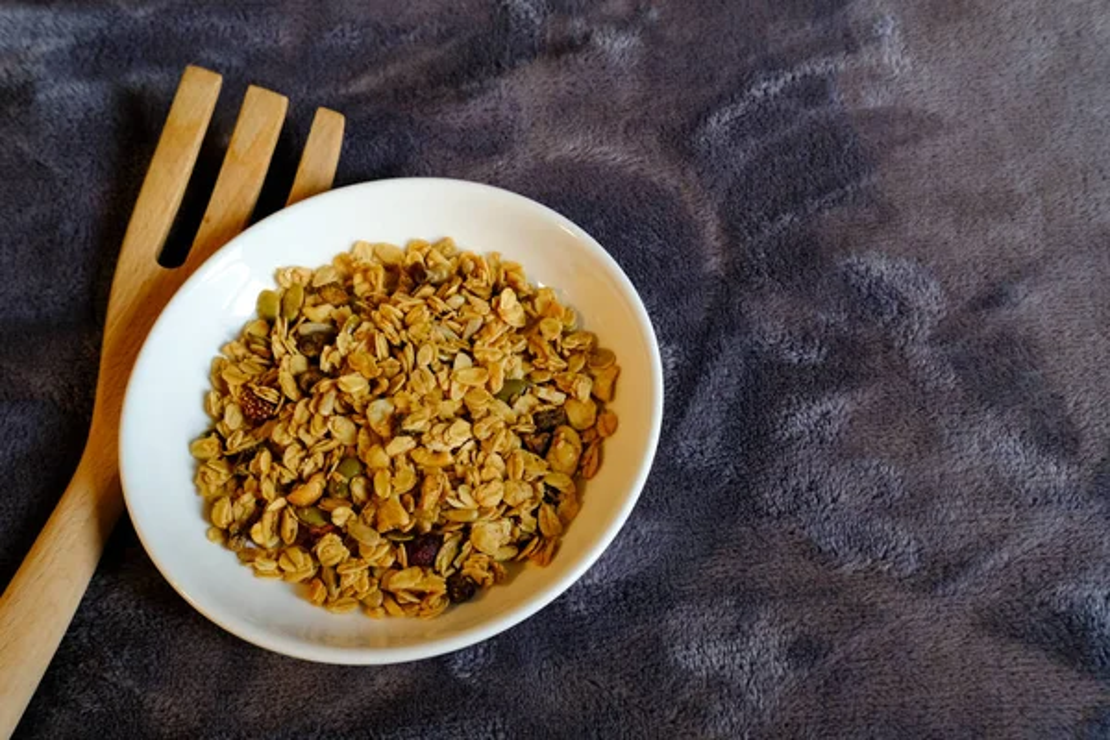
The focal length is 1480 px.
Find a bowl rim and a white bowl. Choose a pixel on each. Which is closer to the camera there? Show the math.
Bowl rim: pixel (493, 622), depth ≈ 37.9 cm
White bowl: pixel (313, 246), depth ≈ 43.1 cm
Depths: 37.9 < 43.1
Closer: bowl rim
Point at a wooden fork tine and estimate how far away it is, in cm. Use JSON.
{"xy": [171, 165], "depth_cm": 44.7}
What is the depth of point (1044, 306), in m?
0.453
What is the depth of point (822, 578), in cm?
41.8
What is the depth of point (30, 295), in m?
0.454
